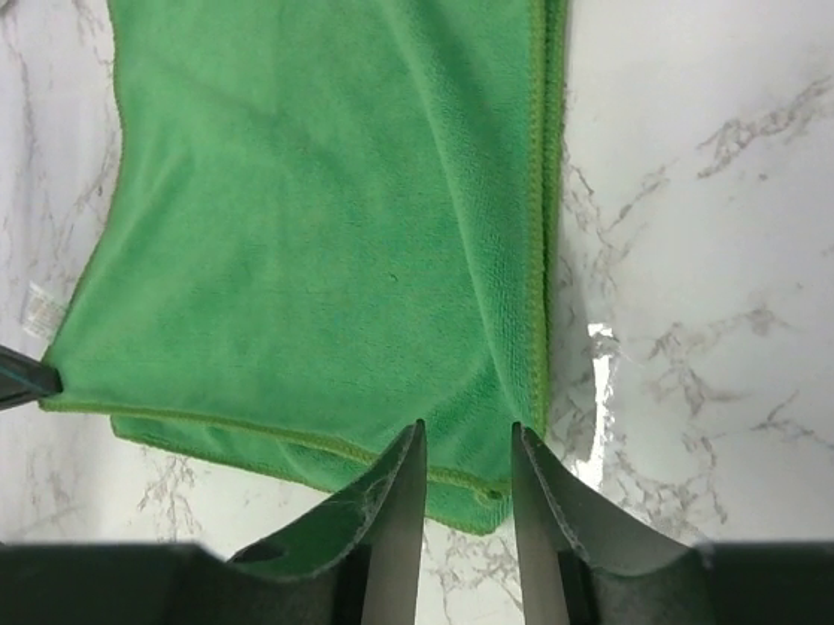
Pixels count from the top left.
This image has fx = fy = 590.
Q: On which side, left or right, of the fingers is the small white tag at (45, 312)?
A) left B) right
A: A)
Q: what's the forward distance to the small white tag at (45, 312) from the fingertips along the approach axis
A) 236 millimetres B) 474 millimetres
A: A)
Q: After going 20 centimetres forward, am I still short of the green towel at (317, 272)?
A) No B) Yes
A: A)
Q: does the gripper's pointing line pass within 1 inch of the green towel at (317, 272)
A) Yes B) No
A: B)
